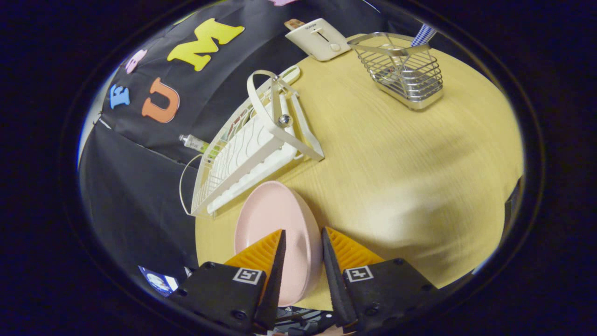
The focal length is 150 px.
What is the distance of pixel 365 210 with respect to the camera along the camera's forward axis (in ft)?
0.433

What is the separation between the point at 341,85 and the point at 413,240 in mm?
294

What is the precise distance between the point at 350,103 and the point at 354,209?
0.576ft

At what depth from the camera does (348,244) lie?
0.100m

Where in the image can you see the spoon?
[423, 33]

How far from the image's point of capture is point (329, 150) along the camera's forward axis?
19.0 cm

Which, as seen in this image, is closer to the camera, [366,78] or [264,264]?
[264,264]

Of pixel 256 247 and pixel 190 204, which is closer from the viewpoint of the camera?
pixel 256 247

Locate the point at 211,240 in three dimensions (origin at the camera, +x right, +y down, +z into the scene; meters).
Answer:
(-0.276, 0.235, 0.345)

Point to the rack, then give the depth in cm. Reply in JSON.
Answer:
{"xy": [242, 149], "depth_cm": 37.4}

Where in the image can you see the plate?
(275, 224)

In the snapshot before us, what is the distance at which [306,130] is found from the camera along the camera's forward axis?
8.17 inches

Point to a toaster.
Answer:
[319,39]

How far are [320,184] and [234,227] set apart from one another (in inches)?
8.82

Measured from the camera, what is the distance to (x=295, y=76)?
13.78 inches

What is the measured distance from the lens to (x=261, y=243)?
0.354 ft

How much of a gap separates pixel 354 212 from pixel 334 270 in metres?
0.079

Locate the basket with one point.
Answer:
[403, 70]

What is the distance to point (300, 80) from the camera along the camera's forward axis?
34.8 cm

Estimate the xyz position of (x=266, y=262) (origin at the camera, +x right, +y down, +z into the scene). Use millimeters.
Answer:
(-25, 70, 82)

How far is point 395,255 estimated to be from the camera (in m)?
0.093

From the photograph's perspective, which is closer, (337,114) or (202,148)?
(337,114)
